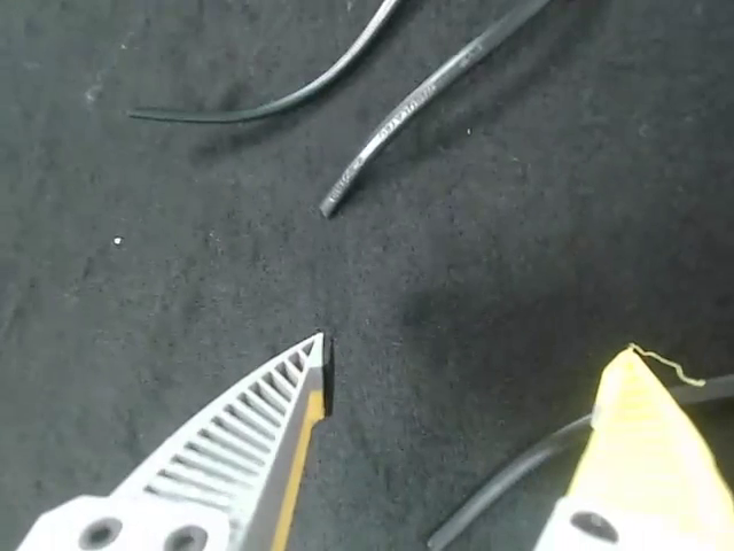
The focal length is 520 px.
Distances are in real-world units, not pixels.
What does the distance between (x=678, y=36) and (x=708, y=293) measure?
0.070 m

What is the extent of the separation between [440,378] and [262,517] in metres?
0.086

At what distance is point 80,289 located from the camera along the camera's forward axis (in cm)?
22.2

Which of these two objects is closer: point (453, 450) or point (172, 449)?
point (172, 449)

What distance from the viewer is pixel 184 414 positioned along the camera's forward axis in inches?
7.68

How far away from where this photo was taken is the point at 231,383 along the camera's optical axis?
18.8cm

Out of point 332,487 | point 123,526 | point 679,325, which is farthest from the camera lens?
point 332,487

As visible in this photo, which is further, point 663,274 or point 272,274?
point 272,274

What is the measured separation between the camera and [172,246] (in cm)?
20.5

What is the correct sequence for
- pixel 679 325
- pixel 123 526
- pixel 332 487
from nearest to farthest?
pixel 123 526 → pixel 679 325 → pixel 332 487

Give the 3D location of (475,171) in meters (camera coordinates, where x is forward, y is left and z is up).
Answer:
(0.161, -0.034, 0.033)

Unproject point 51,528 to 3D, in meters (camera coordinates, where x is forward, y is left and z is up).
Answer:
(0.072, 0.044, -0.035)

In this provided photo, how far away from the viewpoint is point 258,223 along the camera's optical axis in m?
0.190

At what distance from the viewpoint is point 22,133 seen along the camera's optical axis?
0.246 meters

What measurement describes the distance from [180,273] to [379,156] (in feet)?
0.297

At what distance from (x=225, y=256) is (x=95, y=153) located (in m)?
0.085

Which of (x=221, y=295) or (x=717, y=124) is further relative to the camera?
(x=221, y=295)

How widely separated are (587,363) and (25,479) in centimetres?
23.3

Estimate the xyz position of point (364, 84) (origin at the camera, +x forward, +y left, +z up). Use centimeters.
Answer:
(17.8, 0.1, 6.7)

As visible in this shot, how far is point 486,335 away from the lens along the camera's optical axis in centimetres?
15.5

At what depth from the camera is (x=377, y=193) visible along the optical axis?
6.81 inches

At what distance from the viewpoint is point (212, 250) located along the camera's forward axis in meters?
0.197

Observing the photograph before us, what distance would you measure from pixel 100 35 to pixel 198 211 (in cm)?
10.3
